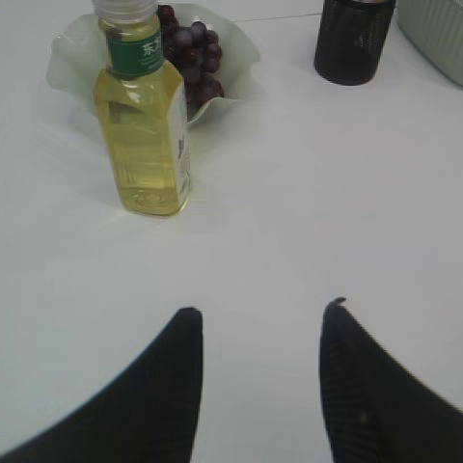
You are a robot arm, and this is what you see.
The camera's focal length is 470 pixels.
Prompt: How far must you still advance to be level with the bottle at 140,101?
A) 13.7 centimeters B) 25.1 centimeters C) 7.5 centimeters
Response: B) 25.1 centimeters

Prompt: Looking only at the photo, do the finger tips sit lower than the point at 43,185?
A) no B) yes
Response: B) yes

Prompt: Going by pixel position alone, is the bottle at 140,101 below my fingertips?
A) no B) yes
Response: A) no

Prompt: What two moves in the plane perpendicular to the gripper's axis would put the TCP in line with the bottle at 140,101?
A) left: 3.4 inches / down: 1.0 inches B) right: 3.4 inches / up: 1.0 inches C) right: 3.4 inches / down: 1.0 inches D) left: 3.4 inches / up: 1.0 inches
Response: D) left: 3.4 inches / up: 1.0 inches

